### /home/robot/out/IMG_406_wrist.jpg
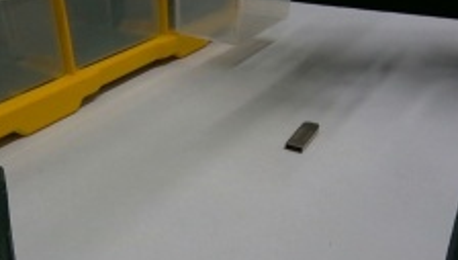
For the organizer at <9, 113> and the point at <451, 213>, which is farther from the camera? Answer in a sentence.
Between the point at <451, 213> and the organizer at <9, 113>, the one that lies farther from the camera is the organizer at <9, 113>.
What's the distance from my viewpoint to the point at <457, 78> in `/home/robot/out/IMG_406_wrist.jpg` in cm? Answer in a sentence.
Relative to the camera, the point at <457, 78> in `/home/robot/out/IMG_406_wrist.jpg` sits at a depth of 41.1 centimeters.
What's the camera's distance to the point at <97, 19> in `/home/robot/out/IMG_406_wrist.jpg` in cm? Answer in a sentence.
In camera coordinates, the point at <97, 19> in `/home/robot/out/IMG_406_wrist.jpg` has a depth of 35.6 centimeters.
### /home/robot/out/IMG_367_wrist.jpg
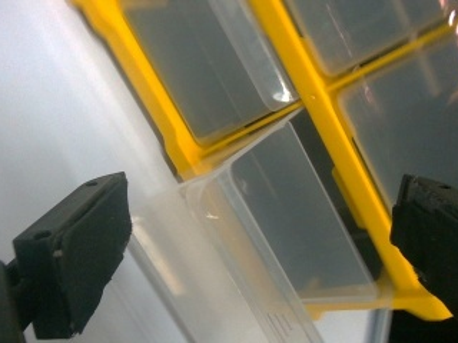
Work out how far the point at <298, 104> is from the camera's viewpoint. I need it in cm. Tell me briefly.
The depth at the point at <298, 104> is 16.4 centimeters.
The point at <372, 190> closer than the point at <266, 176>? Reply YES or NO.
YES.
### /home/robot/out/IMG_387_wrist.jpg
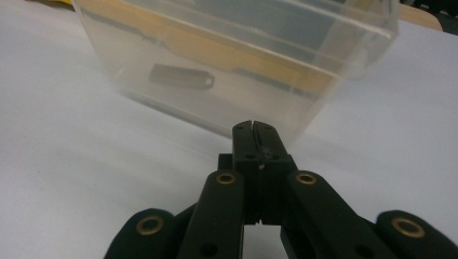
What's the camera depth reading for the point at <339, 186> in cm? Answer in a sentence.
From the viewpoint of this photo, the point at <339, 186> is 14.8 centimeters away.
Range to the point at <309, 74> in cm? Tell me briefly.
The point at <309, 74> sits 16.6 centimeters from the camera.
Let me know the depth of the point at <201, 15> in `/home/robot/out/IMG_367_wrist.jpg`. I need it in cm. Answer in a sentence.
The depth at the point at <201, 15> in `/home/robot/out/IMG_367_wrist.jpg` is 17.4 centimeters.
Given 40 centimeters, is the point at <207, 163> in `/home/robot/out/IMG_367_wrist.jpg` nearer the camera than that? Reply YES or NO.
YES.
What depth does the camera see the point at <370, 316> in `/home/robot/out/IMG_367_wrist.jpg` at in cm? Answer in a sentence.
From where the picture was taken, the point at <370, 316> in `/home/robot/out/IMG_367_wrist.jpg` is about 38.3 centimeters away.
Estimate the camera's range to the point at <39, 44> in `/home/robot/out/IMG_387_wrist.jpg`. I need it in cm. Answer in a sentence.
The estimated depth of the point at <39, 44> in `/home/robot/out/IMG_387_wrist.jpg` from the camera is 17.9 centimeters.
